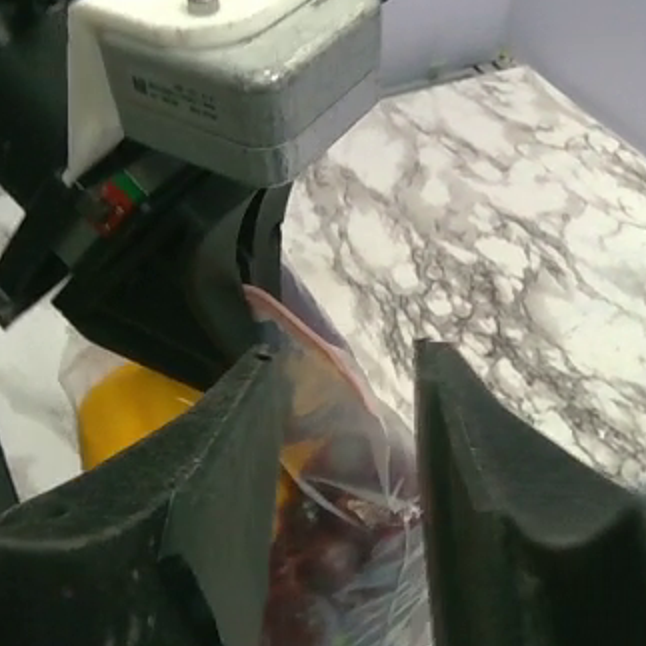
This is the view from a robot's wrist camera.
Fingertips to the bag @ column 347, row 615, what's the distance (inches)?
5.8
